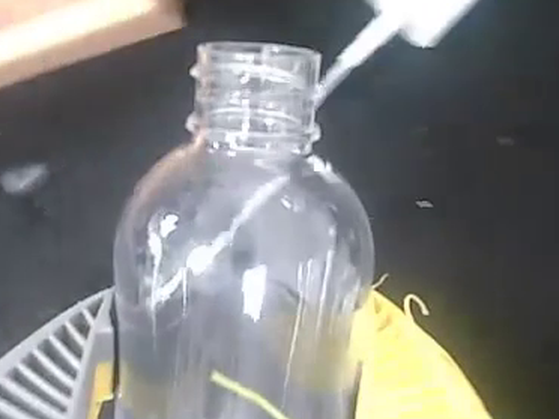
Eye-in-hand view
Judging from the image, how far is pixel (87, 235) from pixel (134, 48)?
[a] 18.3 cm [b] 5.9 cm [c] 3.3 cm [d] 10.4 cm
[b]
the camera and pixel (54, 223) more than 30 cm apart?
[a] No [b] Yes
[a]
Find the depth of pixel (334, 99).
[a] 39.3 cm [b] 20.0 cm
[b]
For this image, is pixel (499, 362) less than 12 cm away from the camera?
[a] Yes [b] No
[b]
Going by depth from the camera, is pixel (24, 371) the nearer one relative to pixel (87, 235)?
[a] No [b] Yes
[b]
